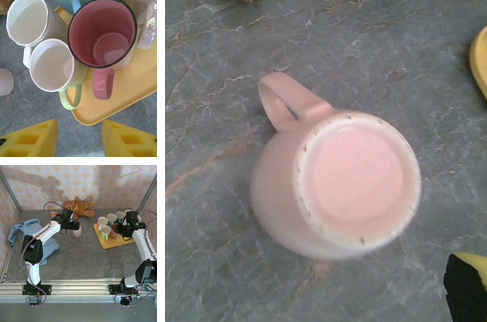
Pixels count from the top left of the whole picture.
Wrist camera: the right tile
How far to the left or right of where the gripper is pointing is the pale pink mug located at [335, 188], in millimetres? Right: 14 mm.
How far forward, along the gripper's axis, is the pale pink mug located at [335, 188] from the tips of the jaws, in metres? 0.038 m.
